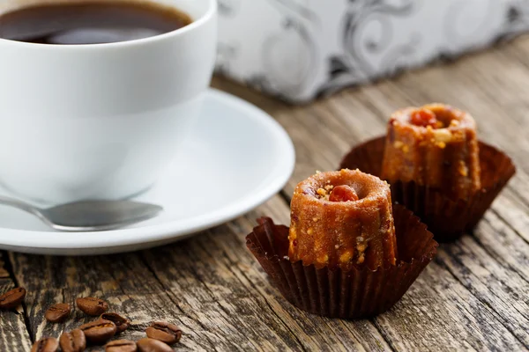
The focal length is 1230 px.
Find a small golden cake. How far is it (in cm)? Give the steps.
Position in the image: (342, 222)
Edges: (291, 213), (394, 230)
Size in pixels = √((394 − 291)² + (230 − 213)²) = 104 px
True size ≈ 3.1 cm
Depth = focal length × true size ÷ size in pixels = 1230 × 3.1 ÷ 104 = 36.7 cm
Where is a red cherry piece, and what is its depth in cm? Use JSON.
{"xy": [343, 194], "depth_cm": 37.3}
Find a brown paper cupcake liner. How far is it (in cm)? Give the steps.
Position in the image: (345, 282)
Edges: (267, 272), (431, 260)
Size in pixels = √((431 − 267)² + (272 − 260)²) = 164 px
True size ≈ 5.0 cm
Depth = focal length × true size ÷ size in pixels = 1230 × 5.0 ÷ 164 = 37.5 cm
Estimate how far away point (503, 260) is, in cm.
40.9
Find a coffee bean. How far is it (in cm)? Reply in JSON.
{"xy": [99, 331], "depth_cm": 36.3}
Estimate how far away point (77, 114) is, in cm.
39.3
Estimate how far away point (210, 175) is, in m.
0.45
